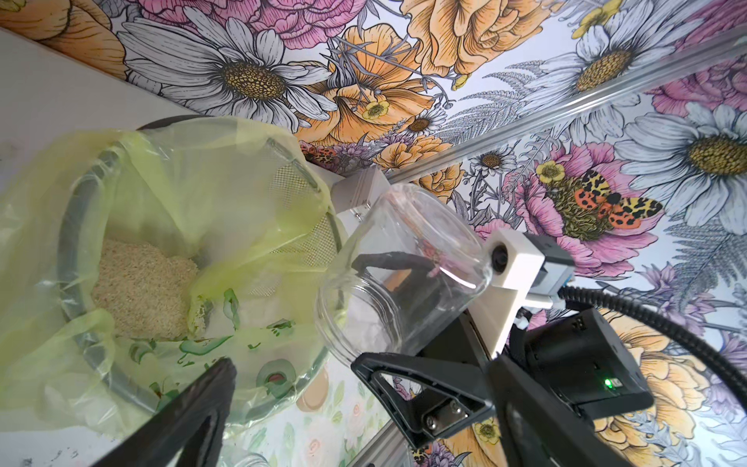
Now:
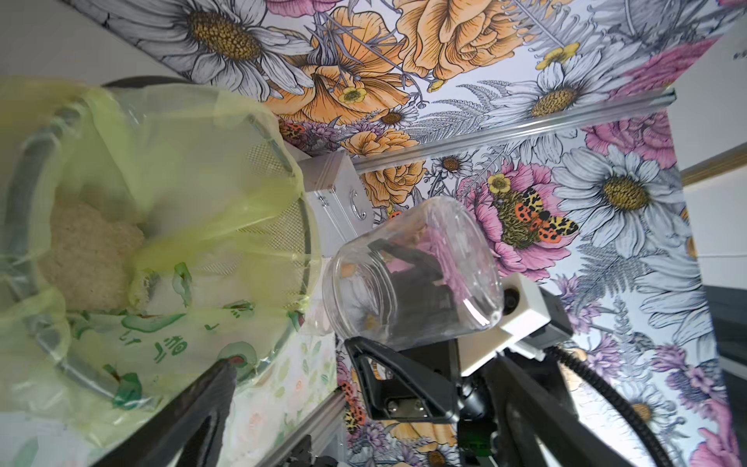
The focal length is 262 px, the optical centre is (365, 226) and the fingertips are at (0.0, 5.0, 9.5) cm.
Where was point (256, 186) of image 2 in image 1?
[287, 207]
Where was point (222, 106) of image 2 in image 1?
[243, 133]
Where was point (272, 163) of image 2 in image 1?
[298, 182]
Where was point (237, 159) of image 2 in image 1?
[266, 184]
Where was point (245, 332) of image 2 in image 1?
[284, 349]
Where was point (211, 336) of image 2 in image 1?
[253, 355]
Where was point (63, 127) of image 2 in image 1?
[103, 167]
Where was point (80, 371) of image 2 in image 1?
[123, 386]
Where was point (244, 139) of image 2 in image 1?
[269, 163]
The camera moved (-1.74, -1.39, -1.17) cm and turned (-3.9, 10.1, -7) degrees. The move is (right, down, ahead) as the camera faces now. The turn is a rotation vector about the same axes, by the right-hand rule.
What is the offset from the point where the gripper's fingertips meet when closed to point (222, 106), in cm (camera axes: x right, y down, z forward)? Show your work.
In image 1: (243, 133)
Lens distortion: small
With the camera's turn undone = (243, 133) rotated by (3.9, -10.1, 7) degrees = (192, 82)
Shift in x = 192 − 222 = -30 px
Pixels from centre = 192 − 365 = -173 px
Depth = (focal length × move right − pixels from centre × move ahead) ÷ shift = (262 × (-1.74) − (-173) × (-1.17)) ÷ (-30) = (-455.88 − 202.41) ÷ (-30) = -658.29 ÷ (-30) = 21.9 cm
Right of the camera ≈ -11.9 cm
Down from the camera ≈ -9.4 cm
Offset = (right, down, depth) − fingertips = (-11.9, -9.4, 21.9) − (0.0, 5.0, 9.5) = (-11.9, -14.4, 12.4) cm
Is that point where the fingertips would close? no
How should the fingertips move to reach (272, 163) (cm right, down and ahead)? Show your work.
In image 1: (298, 182)
Lens distortion: small
With the camera's turn undone = (298, 182) rotated by (3.9, -10.1, 7) degrees = (252, 149)
Shift in x = 252 − 272 = -20 px
Pixels from centre = 252 − 365 = -113 px
Depth = (focal length × move right − pixels from centre × move ahead) ÷ shift = (262 × (-1.74) − (-113) × (-1.17)) ÷ (-20) = (-455.88 − 132.21) ÷ (-20) = -588.09 ÷ (-20) = 29.4 cm
Right of the camera ≈ -10.4 cm
Down from the camera ≈ -6.6 cm
Offset = (right, down, depth) − fingertips = (-10.4, -6.6, 29.4) − (0.0, 5.0, 9.5) = (-10.4, -11.6, 19.9) cm
Is that point where the fingertips would close? no
